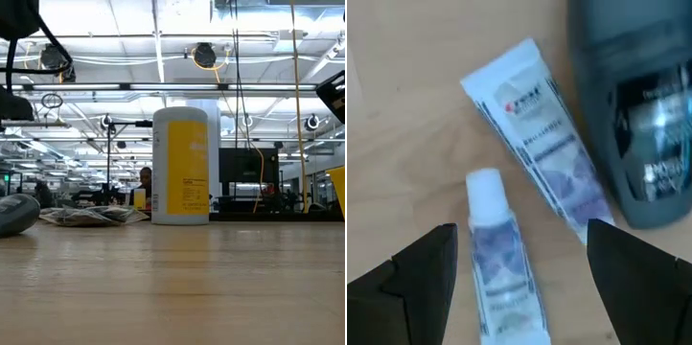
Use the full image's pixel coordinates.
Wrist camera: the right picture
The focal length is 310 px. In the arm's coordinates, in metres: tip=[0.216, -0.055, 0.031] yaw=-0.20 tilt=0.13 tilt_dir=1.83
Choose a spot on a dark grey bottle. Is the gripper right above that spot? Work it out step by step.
Dark grey bottle: at (646, 105)
Spot straight below the gripper: (517, 194)
Gap right in the image ~ 0.043 m
Gap up in the image ~ 0.042 m
Image right, in the arm's axes = (cos(yaw), sin(yaw)) = (cos(-0.20), sin(-0.20)) = (0.980, -0.199)
Image up, in the arm's axes = (-sin(yaw), cos(yaw)) = (0.199, 0.980)
Move = gap right * image right + gap up * image up = 0.043 * (0.980, -0.199) + 0.042 * (0.199, 0.980) = (0.050, 0.033) m
Target = tip + move = (0.216, -0.055) + (0.050, 0.033) = (0.266, -0.022) m
Length of the move = sqrt(0.050**2 + 0.033**2) = 0.060 m
Lined up (within 0.02 m)? 0.060 >= 0.02, so no
